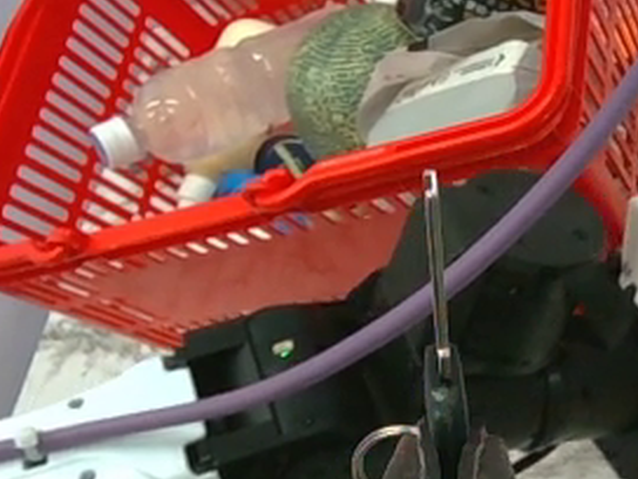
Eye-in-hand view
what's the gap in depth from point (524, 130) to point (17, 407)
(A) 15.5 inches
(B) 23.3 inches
(B)
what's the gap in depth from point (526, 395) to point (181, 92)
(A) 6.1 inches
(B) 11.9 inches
(B)
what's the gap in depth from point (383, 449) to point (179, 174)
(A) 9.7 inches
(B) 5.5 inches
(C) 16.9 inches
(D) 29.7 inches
(C)
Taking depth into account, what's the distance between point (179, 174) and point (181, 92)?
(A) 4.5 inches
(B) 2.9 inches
(A)
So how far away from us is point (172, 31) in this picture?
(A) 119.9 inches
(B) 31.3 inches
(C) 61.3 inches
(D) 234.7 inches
(B)
